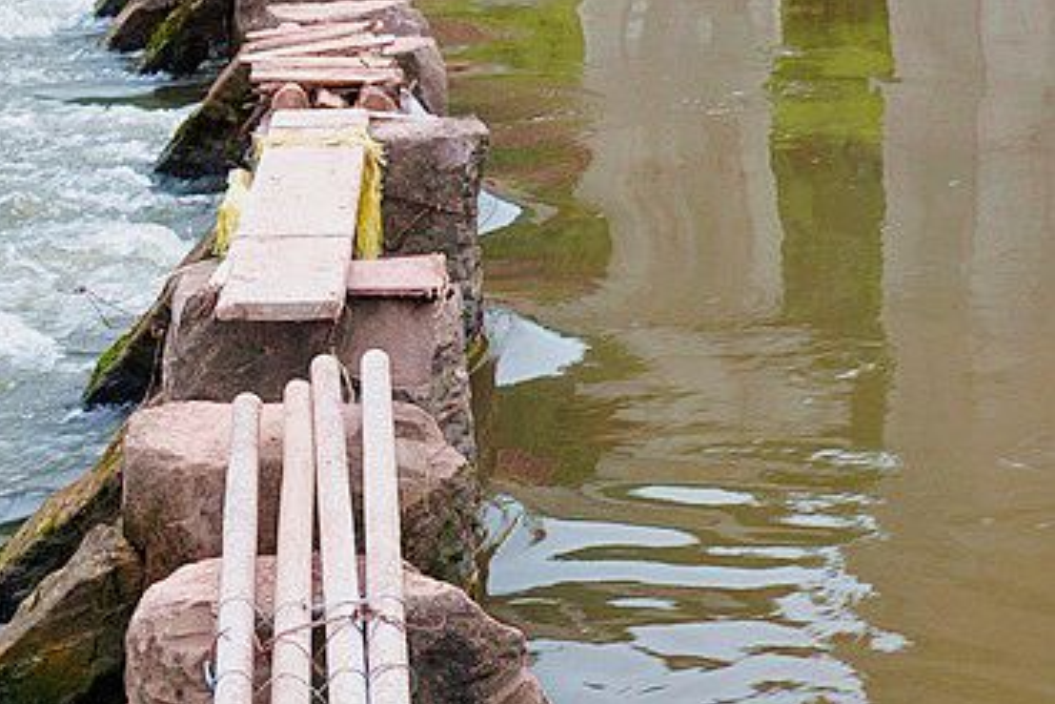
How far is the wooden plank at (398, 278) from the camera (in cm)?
521.5
